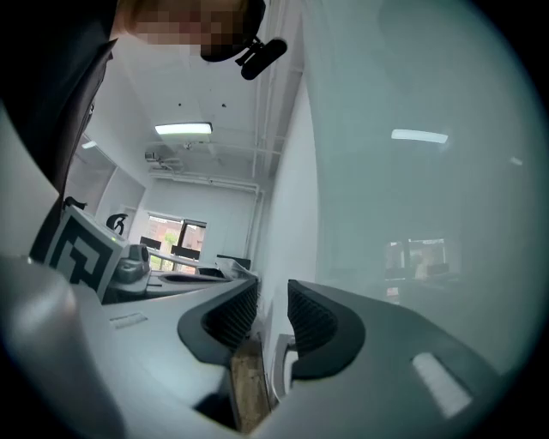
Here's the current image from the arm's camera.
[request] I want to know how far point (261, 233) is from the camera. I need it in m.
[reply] Approximately 3.28 metres
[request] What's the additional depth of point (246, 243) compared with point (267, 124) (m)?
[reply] Approximately 1.11 metres
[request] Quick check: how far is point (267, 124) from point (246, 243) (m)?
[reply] Approximately 2.62 metres
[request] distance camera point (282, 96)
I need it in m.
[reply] Approximately 1.63 metres
